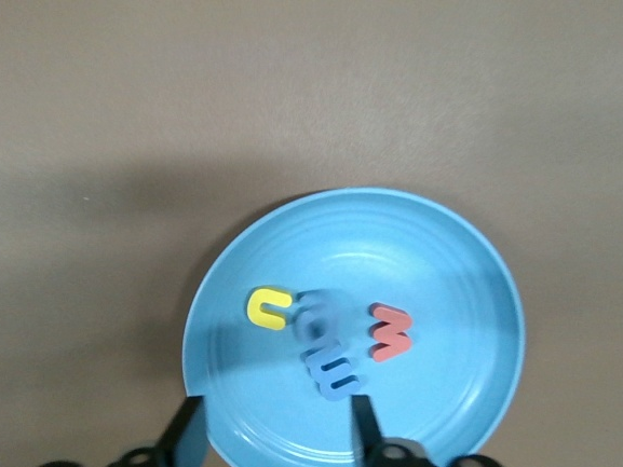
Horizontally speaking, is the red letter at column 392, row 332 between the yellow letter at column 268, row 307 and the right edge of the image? yes
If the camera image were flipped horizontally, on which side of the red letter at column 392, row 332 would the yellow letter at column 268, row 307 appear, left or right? right
